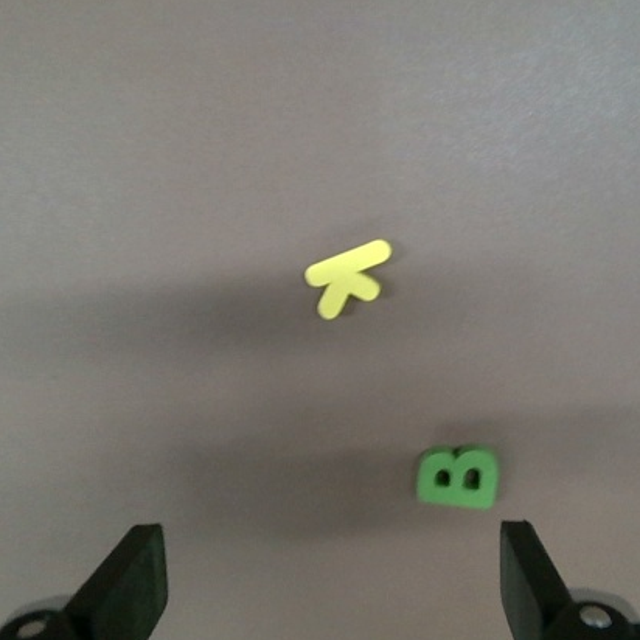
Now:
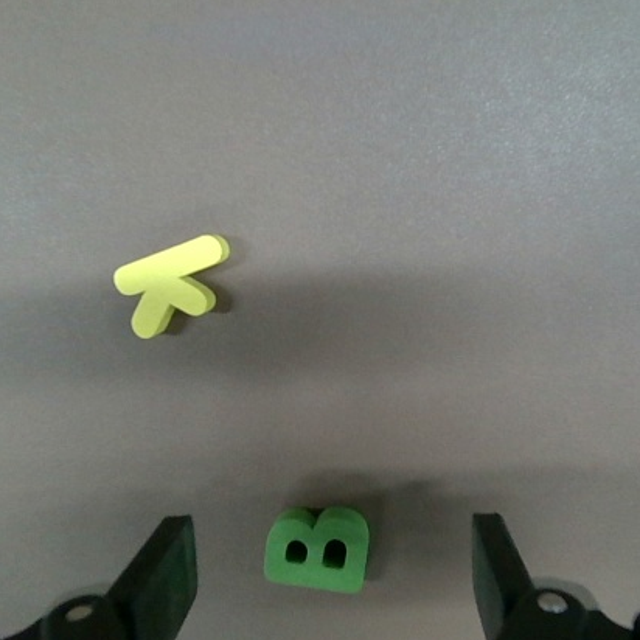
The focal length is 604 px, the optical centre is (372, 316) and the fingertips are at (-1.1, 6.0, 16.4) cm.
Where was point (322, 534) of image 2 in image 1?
[463, 464]
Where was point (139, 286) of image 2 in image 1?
[325, 279]
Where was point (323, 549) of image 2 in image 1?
[463, 475]
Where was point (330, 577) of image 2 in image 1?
[468, 496]
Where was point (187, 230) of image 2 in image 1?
[357, 237]
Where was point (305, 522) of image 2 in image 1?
[449, 455]
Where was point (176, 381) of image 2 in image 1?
[348, 351]
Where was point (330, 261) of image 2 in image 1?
[467, 257]
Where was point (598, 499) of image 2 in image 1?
out of view
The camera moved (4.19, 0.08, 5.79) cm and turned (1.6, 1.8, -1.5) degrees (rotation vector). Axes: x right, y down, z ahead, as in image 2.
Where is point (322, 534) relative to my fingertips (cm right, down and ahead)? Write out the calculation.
Match in image 1: (463, 464)
Lens distortion: small
Without the rotation = (463, 464) rotated by (-1.6, -1.8, 1.5) degrees = (440, 483)
Shift in x = 440 − 322 = 118 px
Pixels from centre = 440 − 372 = 68 px
Depth = (focal length × move right − pixels from centre × move ahead) ÷ shift = (604 × 4.19 − 68 × 5.79) ÷ 118 = (2530.76 − 393.72) ÷ 118 = 2137.04 ÷ 118 = 18.1 cm
Right of the camera = (x − centre x) × depth ÷ focal length = (322 − 372) × 18.1 ÷ 604 = -1.5 cm
Down from the camera = (y − centre y) × depth ÷ focal length = (534 − 316) × 18.1 ÷ 604 = 6.5 cm
From the fingertips = (right, down, depth) − fingertips = (-1.5, 6.5, 18.1) − (-1.1, 6.0, 16.4) = (-0.4, 0.5, 1.7) cm
If I closed now, would that point be between the fingertips? no
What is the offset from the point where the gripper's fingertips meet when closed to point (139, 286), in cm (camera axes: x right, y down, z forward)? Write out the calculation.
Match in image 1: (325, 279)
Lens distortion: small
Without the rotation = (325, 279) rotated by (-1.6, -1.8, 1.5) degrees = (307, 294)
Shift in x = 307 − 139 = 168 px
Pixels from centre = 307 − 372 = -65 px
Depth = (focal length × move right − pixels from centre × move ahead) ÷ shift = (604 × 4.19 − (-65) × 5.79) ÷ 168 = (2530.76 − (-376.35)) ÷ 168 = 2907.11 ÷ 168 = 17.3 cm
Right of the camera = (x − centre x) × depth ÷ focal length = (139 − 372) × 17.3 ÷ 604 = -6.7 cm
Down from the camera = (y − centre y) × depth ÷ focal length = (286 − 316) × 17.3 ÷ 604 = -0.9 cm
From the fingertips = (right, down, depth) − fingertips = (-6.7, -0.9, 17.3) − (-1.1, 6.0, 16.4) = (-5.6, -6.9, 0.9) cm
If I closed now, would that point be between the fingertips? no
